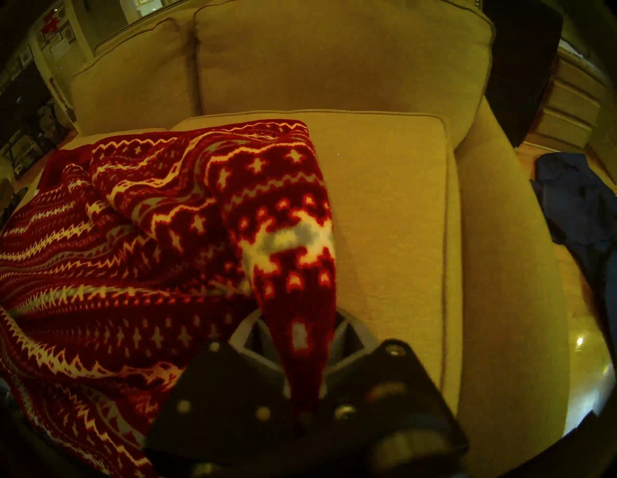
Prompt: What's the range from the camera to the fabric at [300, 333], in m? A rough figure will do. Answer in JSON.
Response: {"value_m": 0.08}

Prompt: What's the camera depth reading for the spot at [348, 231], in m? A rough figure will do. Answer in JSON.
Response: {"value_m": 0.28}

Prompt: Would you say the spot at [266, 67] sits under 0.7 m away from the camera? Answer in JSON.
Response: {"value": true}

